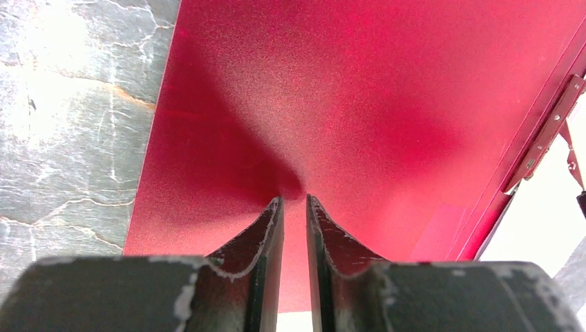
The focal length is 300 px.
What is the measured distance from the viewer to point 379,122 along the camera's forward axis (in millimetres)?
157

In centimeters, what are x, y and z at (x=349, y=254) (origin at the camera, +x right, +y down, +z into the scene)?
(1.4, 2.3, 8.0)

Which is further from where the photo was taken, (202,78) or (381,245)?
(381,245)

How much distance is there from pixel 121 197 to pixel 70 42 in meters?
0.057

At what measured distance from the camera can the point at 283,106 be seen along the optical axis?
0.131 meters

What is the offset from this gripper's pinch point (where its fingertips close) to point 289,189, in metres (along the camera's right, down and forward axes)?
(-0.002, -0.007, 0.001)

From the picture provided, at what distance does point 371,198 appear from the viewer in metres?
0.179

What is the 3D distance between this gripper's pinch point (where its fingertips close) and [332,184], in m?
0.026

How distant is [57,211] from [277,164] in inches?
3.45

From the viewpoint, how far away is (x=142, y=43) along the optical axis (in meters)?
0.101

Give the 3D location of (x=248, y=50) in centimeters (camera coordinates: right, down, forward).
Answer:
(-1.9, -4.5, 11.5)

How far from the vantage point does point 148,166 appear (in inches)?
4.62

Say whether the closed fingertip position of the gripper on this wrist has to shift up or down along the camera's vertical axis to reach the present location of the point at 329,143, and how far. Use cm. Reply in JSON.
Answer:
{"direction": "up", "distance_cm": 3.0}

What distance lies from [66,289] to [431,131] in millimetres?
182

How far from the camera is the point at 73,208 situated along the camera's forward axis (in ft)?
0.369

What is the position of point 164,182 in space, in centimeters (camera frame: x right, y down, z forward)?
(-5.5, 0.6, 12.2)

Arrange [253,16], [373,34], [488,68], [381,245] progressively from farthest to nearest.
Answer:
[381,245]
[488,68]
[373,34]
[253,16]

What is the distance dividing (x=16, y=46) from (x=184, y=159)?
0.060 meters

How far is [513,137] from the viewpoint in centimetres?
21.3

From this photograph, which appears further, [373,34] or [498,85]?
[498,85]

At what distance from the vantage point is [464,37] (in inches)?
6.24

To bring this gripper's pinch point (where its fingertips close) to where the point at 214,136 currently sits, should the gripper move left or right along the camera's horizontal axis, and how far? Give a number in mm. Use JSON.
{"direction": "left", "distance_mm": 32}

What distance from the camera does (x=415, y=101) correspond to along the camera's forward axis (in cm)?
16.3

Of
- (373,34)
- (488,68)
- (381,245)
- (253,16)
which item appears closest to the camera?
(253,16)

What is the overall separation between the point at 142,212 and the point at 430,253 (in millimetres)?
205

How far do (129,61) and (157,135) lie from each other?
27 mm
